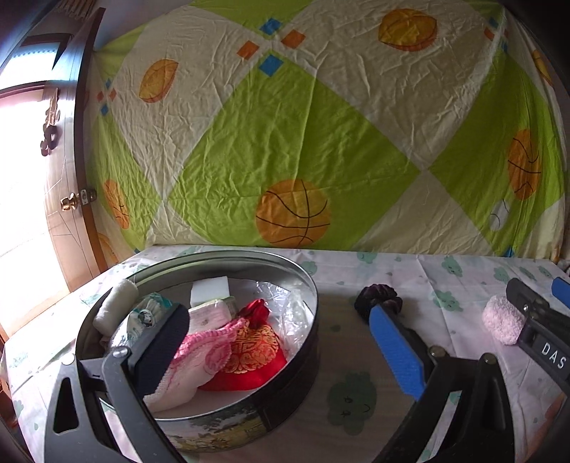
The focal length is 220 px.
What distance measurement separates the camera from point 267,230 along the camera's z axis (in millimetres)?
440

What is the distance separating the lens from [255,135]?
0.358m

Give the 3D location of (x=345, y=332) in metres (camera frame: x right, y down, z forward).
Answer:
(0.076, 0.102, 0.227)

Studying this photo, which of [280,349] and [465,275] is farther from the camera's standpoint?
[465,275]

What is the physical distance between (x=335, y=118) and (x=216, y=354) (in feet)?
1.192

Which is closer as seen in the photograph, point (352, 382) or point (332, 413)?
point (332, 413)

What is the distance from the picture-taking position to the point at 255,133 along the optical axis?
1.170 ft

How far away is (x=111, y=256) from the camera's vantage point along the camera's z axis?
2.307 feet

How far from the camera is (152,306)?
0.222 metres

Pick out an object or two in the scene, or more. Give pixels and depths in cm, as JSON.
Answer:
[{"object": "round tin", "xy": [306, 342], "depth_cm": 13.9}]

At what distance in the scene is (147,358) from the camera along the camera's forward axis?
0.210 ft

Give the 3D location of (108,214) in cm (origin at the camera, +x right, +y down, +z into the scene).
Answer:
(-64.1, -11.0, 63.2)

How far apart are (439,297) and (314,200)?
0.875 feet

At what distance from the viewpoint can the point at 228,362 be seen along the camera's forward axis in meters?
0.156

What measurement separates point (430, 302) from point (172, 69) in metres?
0.675

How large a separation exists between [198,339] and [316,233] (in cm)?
32.2

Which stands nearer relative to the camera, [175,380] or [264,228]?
[175,380]

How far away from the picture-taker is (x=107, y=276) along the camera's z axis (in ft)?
1.337
